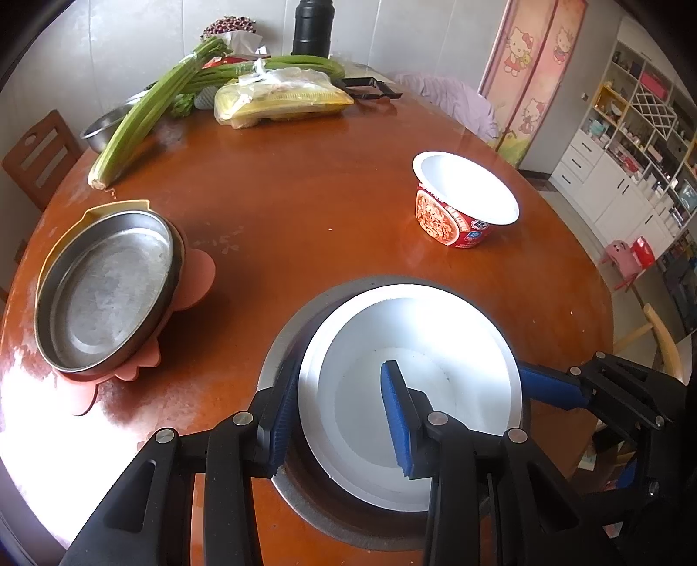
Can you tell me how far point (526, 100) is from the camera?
1188mm

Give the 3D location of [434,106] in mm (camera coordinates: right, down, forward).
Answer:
(220, -468, 506)

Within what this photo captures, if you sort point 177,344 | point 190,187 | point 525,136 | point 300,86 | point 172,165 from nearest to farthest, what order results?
point 177,344
point 190,187
point 172,165
point 300,86
point 525,136

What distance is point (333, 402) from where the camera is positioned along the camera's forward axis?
13.0 centimetres

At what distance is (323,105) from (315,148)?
0.11m

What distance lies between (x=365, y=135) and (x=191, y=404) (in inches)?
15.37

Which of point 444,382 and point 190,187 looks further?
point 190,187

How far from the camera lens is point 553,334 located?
0.20 m

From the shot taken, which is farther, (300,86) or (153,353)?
(300,86)

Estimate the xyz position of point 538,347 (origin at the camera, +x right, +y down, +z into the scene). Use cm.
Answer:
(17.3, 4.4, 19.0)

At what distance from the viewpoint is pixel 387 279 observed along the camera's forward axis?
0.15 m

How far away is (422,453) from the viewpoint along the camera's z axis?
0.07 metres

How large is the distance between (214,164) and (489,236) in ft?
1.08

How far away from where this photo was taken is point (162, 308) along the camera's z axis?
13.4 centimetres

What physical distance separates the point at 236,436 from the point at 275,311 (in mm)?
119

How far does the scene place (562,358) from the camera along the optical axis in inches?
7.38

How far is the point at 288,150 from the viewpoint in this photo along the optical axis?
29.8 centimetres

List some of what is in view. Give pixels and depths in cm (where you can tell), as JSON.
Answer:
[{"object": "white bowl", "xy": [418, 348], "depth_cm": 15.0}, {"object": "round wooden table", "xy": [305, 209], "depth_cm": 23.9}, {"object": "grey metal bowl", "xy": [331, 296], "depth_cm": 14.1}, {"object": "steel oval plate", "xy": [105, 292]}, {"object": "empty red-and-white noodle cup", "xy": [458, 222], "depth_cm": 20.2}]
